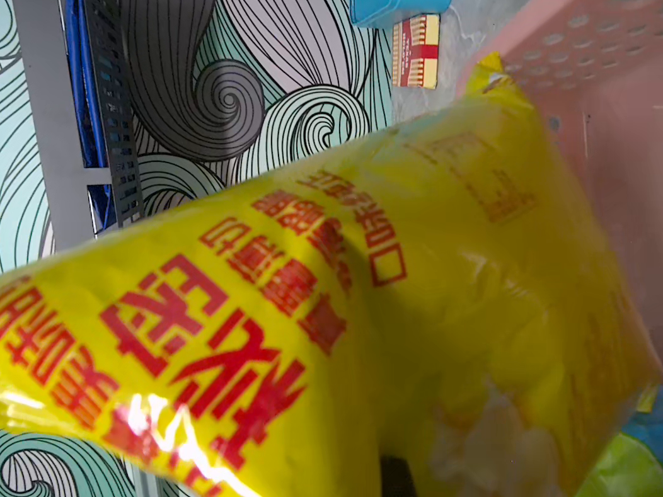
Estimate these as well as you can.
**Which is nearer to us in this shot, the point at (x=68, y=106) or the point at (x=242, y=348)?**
point at (x=242, y=348)

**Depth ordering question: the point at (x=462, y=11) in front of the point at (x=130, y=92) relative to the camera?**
yes

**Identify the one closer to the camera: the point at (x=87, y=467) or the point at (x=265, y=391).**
point at (x=265, y=391)

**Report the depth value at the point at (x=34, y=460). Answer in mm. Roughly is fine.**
660

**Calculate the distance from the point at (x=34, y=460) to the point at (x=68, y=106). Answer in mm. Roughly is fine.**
498

